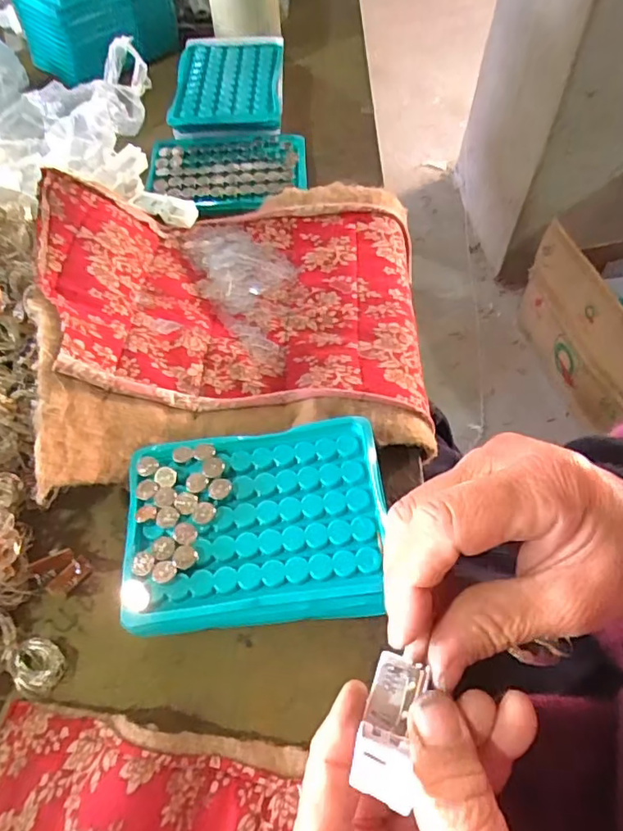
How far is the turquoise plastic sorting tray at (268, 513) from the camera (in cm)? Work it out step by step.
Edges: (125, 526), (383, 526)
Physical size ≈ 13.2 cm
Apparent size = 383 - 125 = 258 px
Focal length ≈ 550 px
Depth = focal length * physical size / apparent size = 550 * 13.2 / 258 = 28.1 cm
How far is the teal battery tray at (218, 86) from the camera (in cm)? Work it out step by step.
Edges: (167, 112), (282, 112)
Physical size ≈ 10.7 cm
Apparent size = 282 - 167 = 115 px
Depth = focal length * physical size / apparent size = 550 * 10.7 / 115 = 51.2 cm
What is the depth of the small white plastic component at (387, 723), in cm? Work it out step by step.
Edges: (400, 654), (379, 802)
Physical size ≈ 5.1 cm
Apparent size = sqrt((400 - 379)^2 + (802 - 654)^2) = 149 px
Depth = focal length * physical size / apparent size = 550 * 5.1 / 149 = 18.8 cm
